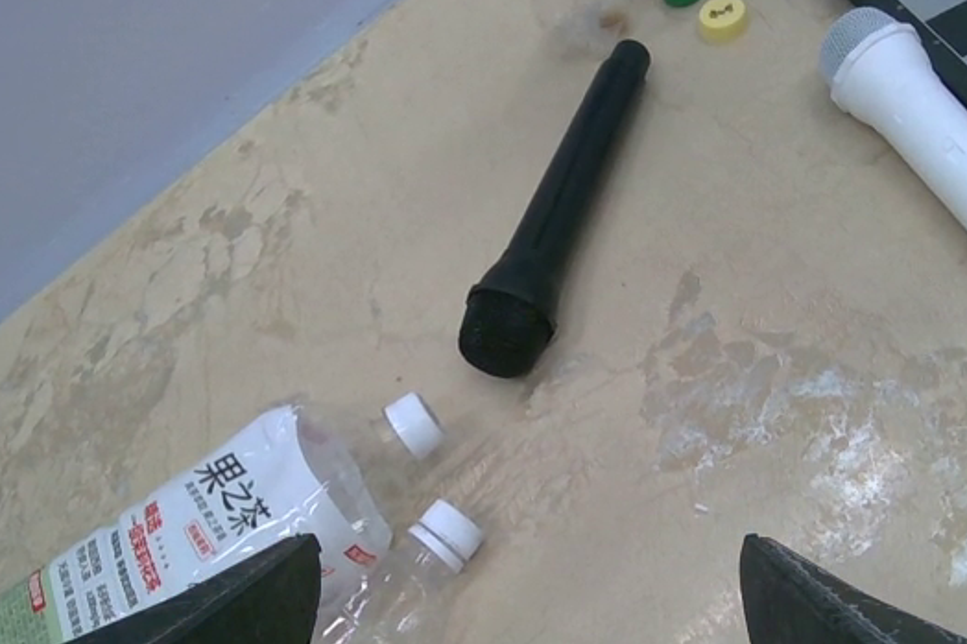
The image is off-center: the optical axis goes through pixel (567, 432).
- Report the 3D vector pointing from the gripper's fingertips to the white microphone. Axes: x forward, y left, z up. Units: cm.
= (22.1, -16.9, 21.3)
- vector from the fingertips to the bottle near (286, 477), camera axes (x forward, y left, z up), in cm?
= (16.8, 11.5, 0.5)
